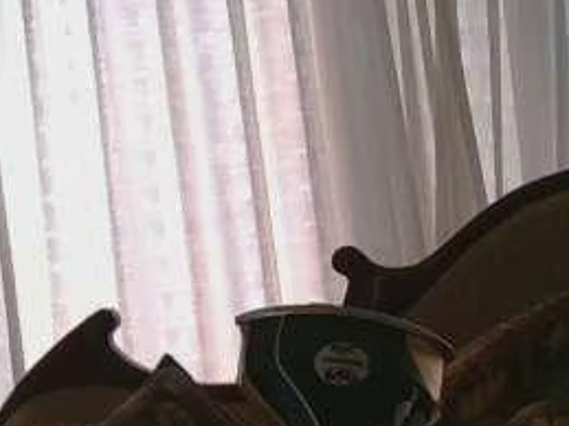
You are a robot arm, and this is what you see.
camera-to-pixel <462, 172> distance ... 2.27 m
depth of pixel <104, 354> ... 1.85 m
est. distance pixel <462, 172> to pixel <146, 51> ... 0.94 m
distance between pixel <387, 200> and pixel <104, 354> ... 0.89 m
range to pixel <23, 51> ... 2.53 m
